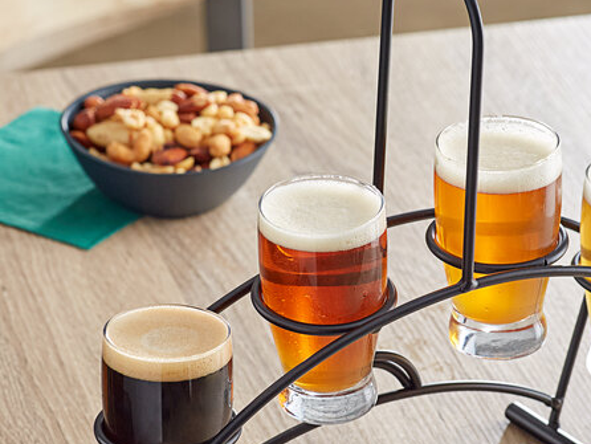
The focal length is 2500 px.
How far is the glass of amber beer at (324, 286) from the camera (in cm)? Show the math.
Edges: (321, 176), (327, 425)
Physical size: about 12.3 cm
Apparent size = sqrt((327 - 321)^2 + (425 - 176)^2) = 249 px
Distance from the camera = focal length * physical size / apparent size = 2500 * 12.3 / 249 = 123.5 cm
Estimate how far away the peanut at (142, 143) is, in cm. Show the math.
Edges: (143, 128), (143, 162)
Physical size: about 2.1 cm
Apparent size = 162 - 128 = 34 px
Distance from the camera = focal length * physical size / apparent size = 2500 * 2.1 / 34 = 154.4 cm
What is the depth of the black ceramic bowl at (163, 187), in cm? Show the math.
Edges: (65, 141), (272, 141)
Physical size: about 13.2 cm
Apparent size = 272 - 65 = 207 px
Distance from the camera = focal length * physical size / apparent size = 2500 * 13.2 / 207 = 159.4 cm
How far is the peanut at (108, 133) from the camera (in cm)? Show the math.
Edges: (87, 136), (128, 130)
Physical size: about 2.7 cm
Apparent size = sqrt((128 - 87)^2 + (136 - 130)^2) = 41 px
Distance from the camera = focal length * physical size / apparent size = 2500 * 2.7 / 41 = 164.6 cm
